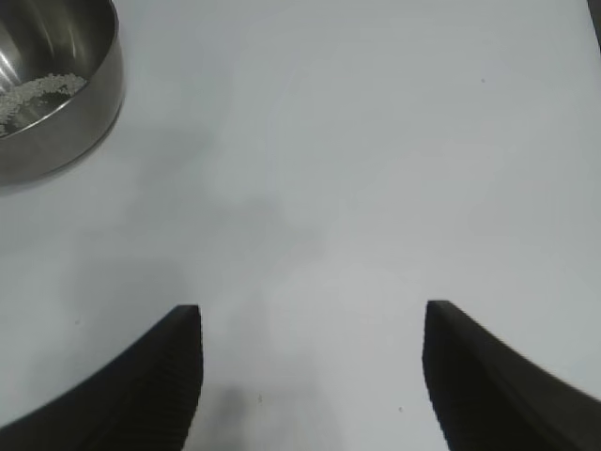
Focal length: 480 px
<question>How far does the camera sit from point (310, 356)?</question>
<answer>Roughly 0.286 m.</answer>
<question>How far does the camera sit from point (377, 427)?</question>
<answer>Roughly 0.268 m.</answer>
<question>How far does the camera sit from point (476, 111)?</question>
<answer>Roughly 0.390 m.</answer>
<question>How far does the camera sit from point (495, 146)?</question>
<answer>Roughly 0.372 m.</answer>
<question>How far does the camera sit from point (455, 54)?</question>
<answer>Roughly 0.424 m.</answer>
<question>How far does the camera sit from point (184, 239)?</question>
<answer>Roughly 0.324 m.</answer>
